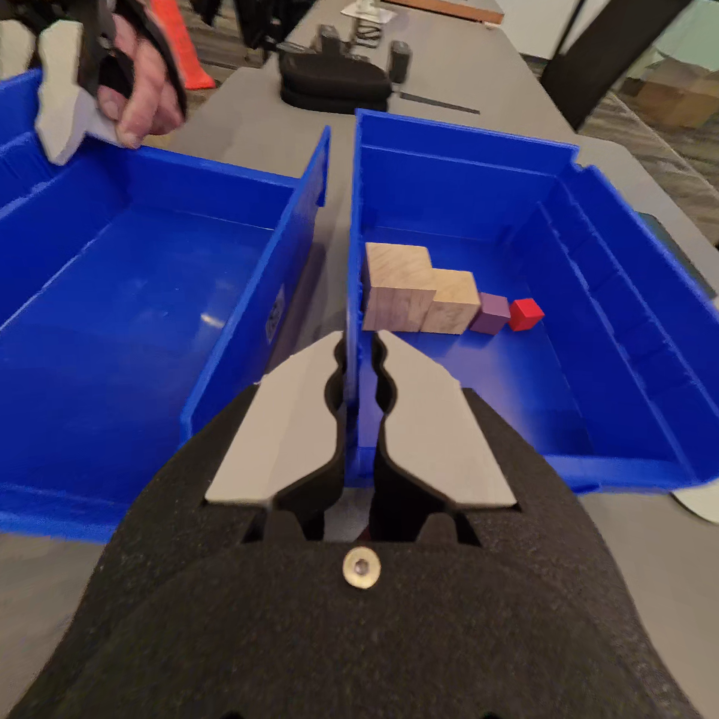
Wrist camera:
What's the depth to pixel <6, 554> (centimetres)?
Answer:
I'd estimate 15.2 cm.
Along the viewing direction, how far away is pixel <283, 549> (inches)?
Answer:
Somewhere near 2.0 in.
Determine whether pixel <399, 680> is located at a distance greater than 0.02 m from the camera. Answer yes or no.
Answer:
Yes.
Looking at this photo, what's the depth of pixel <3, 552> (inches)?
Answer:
About 6.0 in.
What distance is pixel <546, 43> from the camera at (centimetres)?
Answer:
Its depth is about 355.7 cm.
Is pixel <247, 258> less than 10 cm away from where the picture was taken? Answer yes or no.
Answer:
No.
